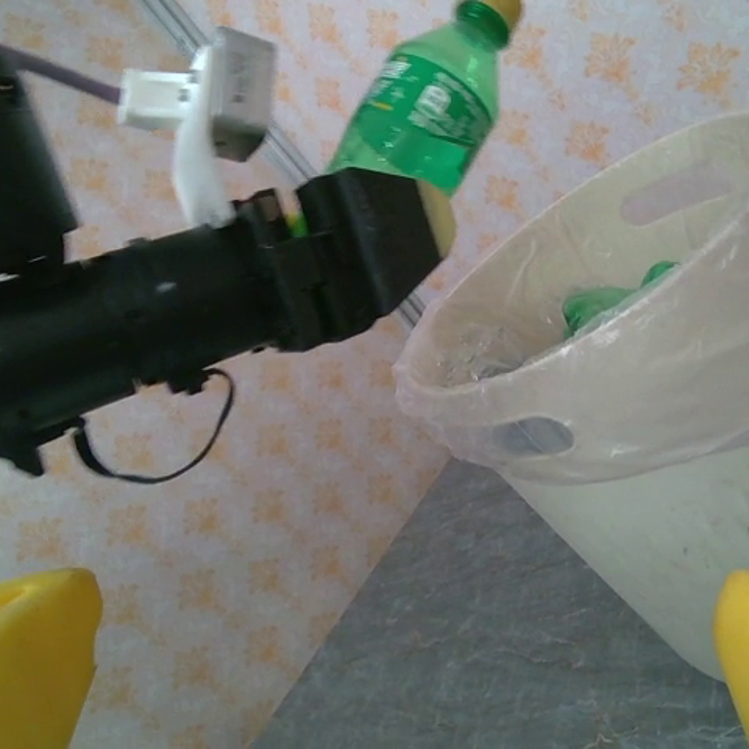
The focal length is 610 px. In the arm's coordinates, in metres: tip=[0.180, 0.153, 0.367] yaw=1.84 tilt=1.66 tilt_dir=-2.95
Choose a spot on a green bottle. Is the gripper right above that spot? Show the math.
Green bottle: pixel (426, 116)
Spot straight below the gripper: below the picture
Error right in the picture ≈ 0.059 m
Error up in the picture ≈ 0.224 m
Picture right, in the arm's axes = (cos(yaw), sin(yaw)) = (cos(1.84), sin(1.84)) = (-0.266, 0.964)
Picture up, in the arm's axes = (-sin(yaw), cos(yaw)) = (-0.964, -0.266)
Move = error right * picture right + error up * picture up = 0.059 * (-0.266, 0.964) + 0.224 * (-0.964, -0.266) = (-0.232, -0.003) m
New position = tip + move = (0.180, 0.153) + (-0.232, -0.003) = (-0.052, 0.150) m
Length of the move = sqrt((-0.232)^2 + (-0.003)^2) = 0.232 m
Lined up (within 0.02 m)? 0.232 >= 0.02, so no
